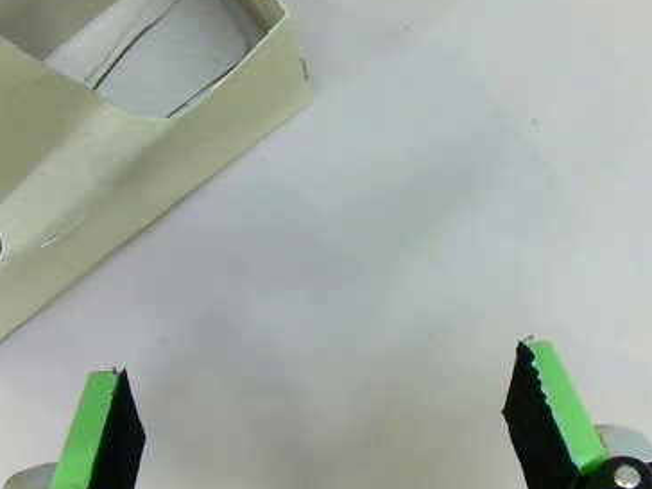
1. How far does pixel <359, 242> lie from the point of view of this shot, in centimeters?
23.7 cm
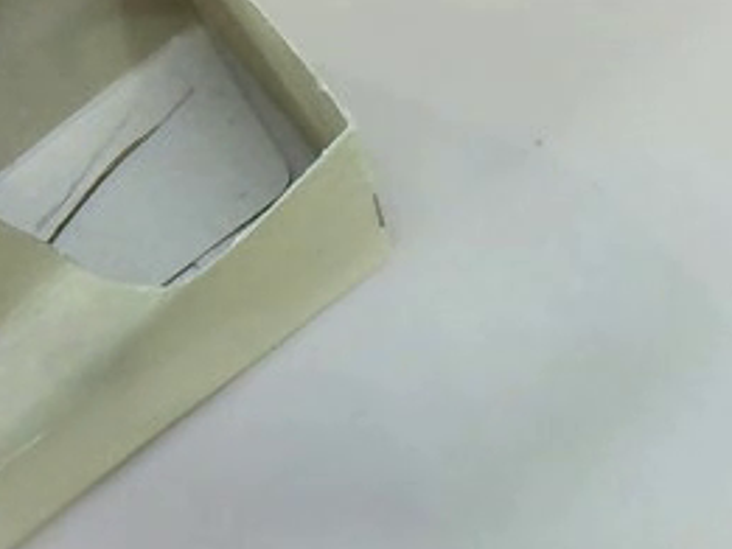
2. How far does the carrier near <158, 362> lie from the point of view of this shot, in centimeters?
19.7 cm
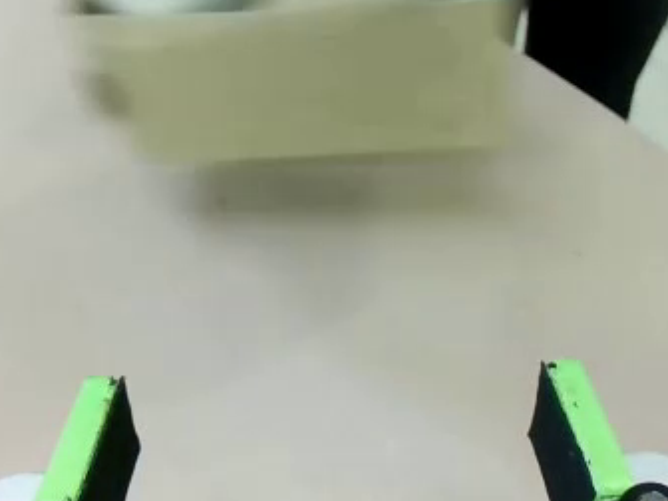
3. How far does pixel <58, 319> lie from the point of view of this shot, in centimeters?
37.9 cm
